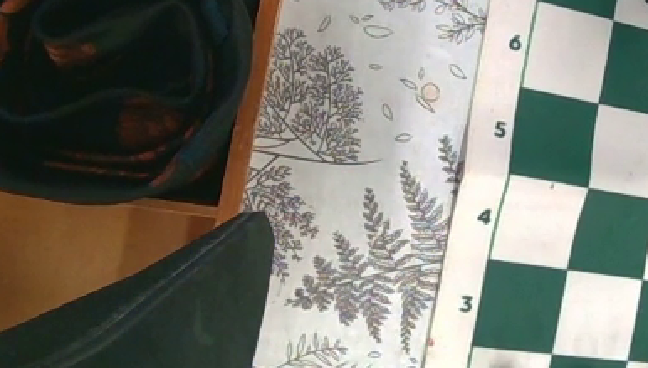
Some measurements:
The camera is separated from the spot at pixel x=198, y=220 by 281 mm.
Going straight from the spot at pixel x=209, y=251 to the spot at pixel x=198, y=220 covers 158 mm.
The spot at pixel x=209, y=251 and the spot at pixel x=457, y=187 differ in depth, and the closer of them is the spot at pixel x=209, y=251.
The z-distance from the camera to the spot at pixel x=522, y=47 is 290 mm.
